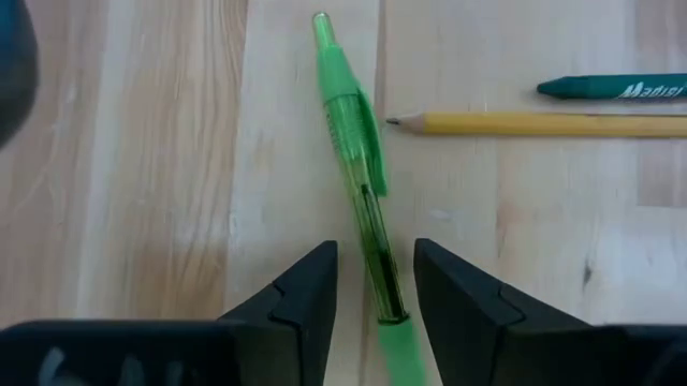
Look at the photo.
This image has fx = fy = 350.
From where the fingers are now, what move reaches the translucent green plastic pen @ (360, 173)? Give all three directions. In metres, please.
left 0.006, up 0.026, forward 0.005
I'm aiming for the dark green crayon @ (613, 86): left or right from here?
right
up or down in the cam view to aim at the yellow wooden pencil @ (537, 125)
up
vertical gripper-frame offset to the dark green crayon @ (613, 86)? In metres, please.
up 0.051
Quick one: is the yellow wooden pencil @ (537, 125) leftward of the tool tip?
No
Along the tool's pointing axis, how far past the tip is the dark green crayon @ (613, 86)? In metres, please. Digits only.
0.025
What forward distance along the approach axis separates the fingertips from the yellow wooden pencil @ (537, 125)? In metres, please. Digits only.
0.021
